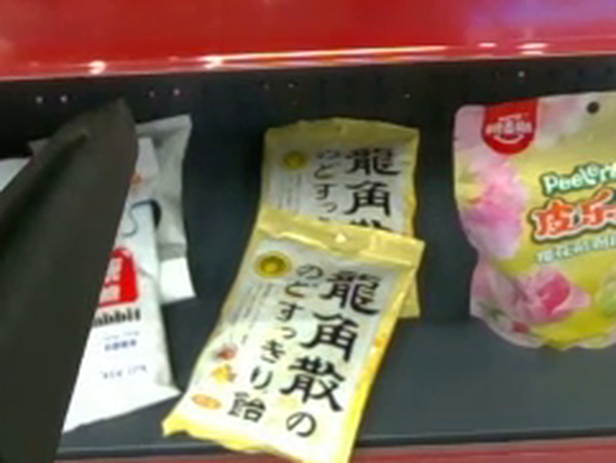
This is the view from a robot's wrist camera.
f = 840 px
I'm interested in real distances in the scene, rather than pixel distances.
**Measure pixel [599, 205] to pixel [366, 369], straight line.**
19.5cm or so.

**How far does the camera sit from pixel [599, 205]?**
Depth: 50.9cm.

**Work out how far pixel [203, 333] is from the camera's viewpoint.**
Somewhere near 63.6cm.

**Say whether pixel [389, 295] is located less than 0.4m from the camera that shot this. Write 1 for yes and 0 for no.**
0

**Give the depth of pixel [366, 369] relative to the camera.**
Estimated at 58.7cm.

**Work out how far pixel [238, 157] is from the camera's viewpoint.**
73.3cm, roughly.

